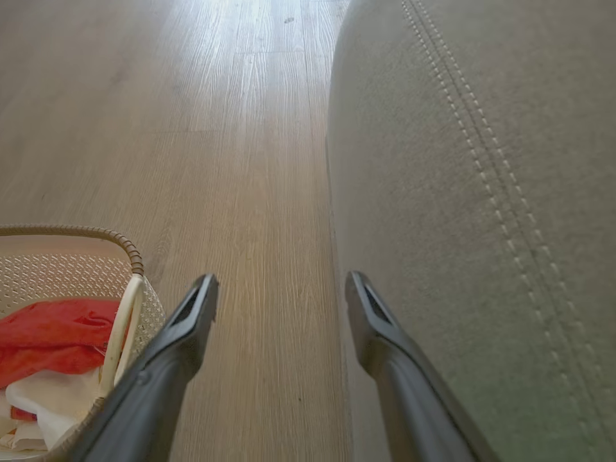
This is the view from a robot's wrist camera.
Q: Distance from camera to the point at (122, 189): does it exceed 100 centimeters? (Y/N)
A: N
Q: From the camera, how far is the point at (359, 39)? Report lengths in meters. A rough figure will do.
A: 0.28
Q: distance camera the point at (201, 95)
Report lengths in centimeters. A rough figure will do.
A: 74
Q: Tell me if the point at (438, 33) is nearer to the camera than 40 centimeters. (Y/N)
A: Y
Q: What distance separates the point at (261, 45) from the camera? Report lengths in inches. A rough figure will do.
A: 34
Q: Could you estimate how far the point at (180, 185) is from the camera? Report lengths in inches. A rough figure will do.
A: 23
